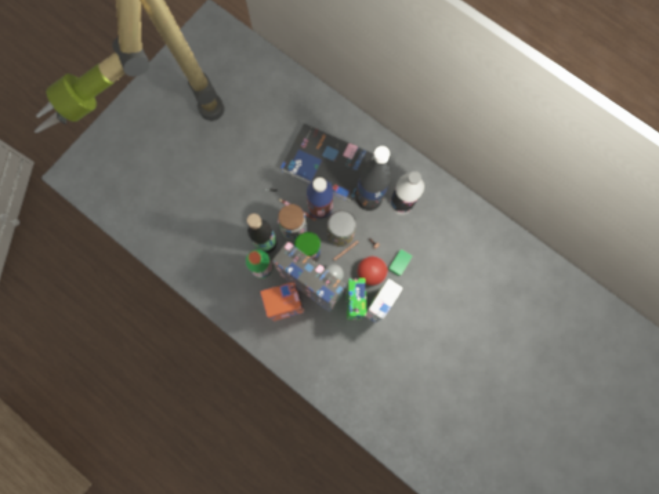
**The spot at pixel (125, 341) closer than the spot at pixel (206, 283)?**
no

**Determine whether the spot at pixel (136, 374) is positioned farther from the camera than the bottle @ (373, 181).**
yes

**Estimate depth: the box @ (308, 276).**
1.05 metres

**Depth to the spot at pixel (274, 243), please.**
1.25 metres

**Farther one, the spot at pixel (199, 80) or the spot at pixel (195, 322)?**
the spot at pixel (195, 322)

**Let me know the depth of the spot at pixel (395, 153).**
1.36 metres

